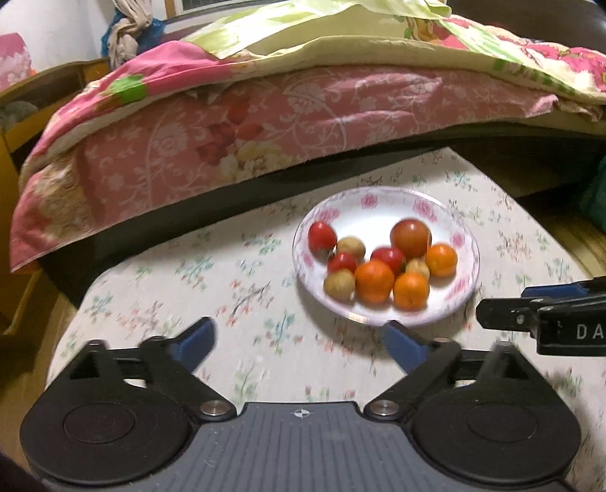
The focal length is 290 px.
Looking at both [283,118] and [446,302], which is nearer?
[446,302]

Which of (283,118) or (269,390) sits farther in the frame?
(283,118)

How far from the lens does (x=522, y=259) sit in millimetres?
262

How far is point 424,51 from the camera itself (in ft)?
1.003

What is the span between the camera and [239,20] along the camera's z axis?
0.283 meters

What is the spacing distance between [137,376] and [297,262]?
0.187 meters

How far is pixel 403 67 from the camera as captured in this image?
0.323 m

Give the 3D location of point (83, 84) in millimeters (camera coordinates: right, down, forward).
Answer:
(-1024, -773, 882)

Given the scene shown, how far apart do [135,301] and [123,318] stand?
0.081 ft

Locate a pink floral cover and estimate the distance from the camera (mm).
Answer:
(264, 125), 306 mm

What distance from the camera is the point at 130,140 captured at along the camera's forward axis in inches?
10.81

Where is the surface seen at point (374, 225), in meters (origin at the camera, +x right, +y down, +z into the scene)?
(0.081, -0.024, 0.317)

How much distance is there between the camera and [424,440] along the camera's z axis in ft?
0.141

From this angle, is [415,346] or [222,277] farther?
[222,277]

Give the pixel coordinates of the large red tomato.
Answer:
(410, 234)

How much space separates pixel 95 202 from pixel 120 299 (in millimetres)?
129

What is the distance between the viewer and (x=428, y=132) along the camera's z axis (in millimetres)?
362

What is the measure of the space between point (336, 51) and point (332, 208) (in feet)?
0.647

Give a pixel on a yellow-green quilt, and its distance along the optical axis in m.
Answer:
(341, 40), 0.280 m

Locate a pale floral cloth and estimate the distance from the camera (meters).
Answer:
[210,289], 0.286 meters

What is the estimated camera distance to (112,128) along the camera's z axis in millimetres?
265
